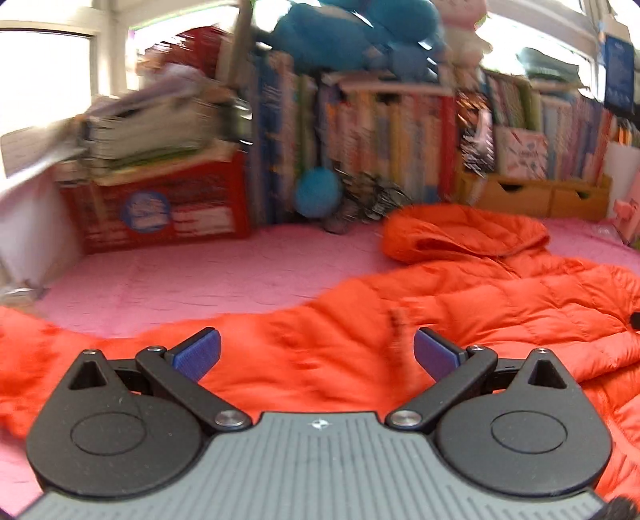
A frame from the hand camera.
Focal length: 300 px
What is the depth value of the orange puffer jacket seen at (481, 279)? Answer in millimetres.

About 268 millimetres

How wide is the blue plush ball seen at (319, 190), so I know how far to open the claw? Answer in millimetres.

About 72 millimetres

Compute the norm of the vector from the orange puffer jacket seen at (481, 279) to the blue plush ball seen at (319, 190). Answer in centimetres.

About 26.9 centimetres

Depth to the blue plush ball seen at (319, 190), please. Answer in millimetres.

About 445 millimetres

